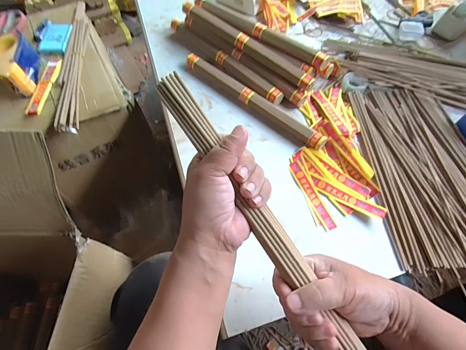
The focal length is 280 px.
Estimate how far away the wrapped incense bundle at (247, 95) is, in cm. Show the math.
Edge pixels: (186, 58), (323, 146)
Real span ≈ 29.9 cm
Span in the image = √((323 - 186)² + (146 - 58)²) = 163 px
Distance = focal length · real span / span in the image = 280 · 29.9 / 163 = 51.4 cm
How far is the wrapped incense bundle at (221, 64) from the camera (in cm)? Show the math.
Edge pixels: (170, 27), (279, 104)
Real span ≈ 27.0 cm
Span in the image = √((279 - 170)² + (104 - 27)²) = 133 px
Distance = focal length · real span / span in the image = 280 · 27.0 / 133 = 56.8 cm
